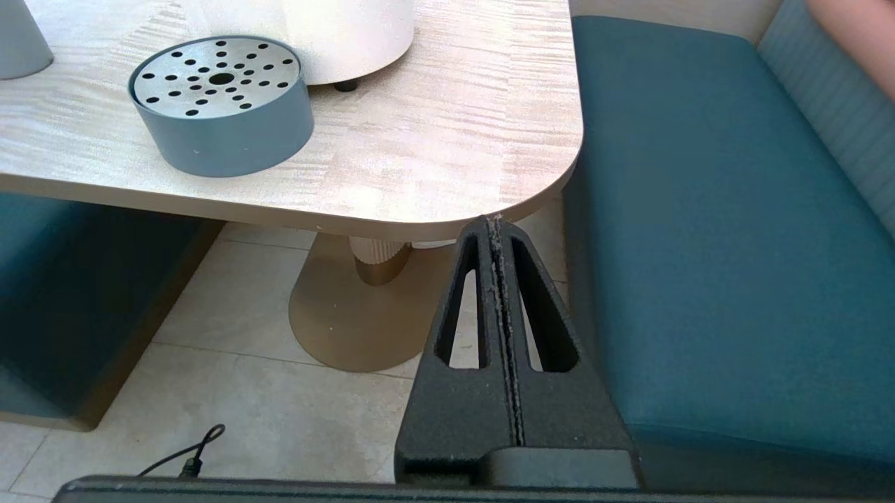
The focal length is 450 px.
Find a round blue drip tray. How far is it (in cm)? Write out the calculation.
Pixel: (222, 105)
Edge pixels: (145, 123), (306, 88)
Span in pixels = sqrt((306 - 145)**2 + (123 - 88)**2) = 165 px
Real span ~ 11.1 cm
Depth = focal length * real span / span in pixels = 450 * 11.1 / 165 = 30.3 cm
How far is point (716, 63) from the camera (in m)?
1.076
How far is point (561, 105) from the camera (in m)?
0.411
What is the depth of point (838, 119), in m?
0.943
